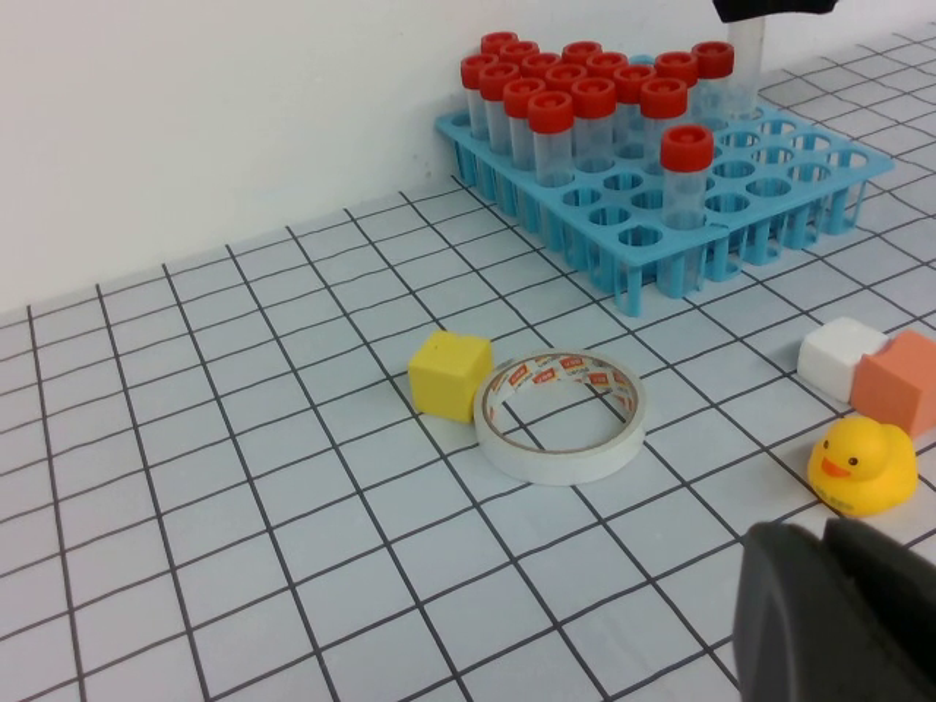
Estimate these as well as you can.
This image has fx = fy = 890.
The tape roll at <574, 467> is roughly nine centimetres across.
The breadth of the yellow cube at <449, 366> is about four centimetres.
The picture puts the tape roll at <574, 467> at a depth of forty-four centimetres.
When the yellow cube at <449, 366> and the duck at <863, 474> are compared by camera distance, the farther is the yellow cube.
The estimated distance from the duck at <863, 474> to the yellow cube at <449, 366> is twenty-one centimetres.
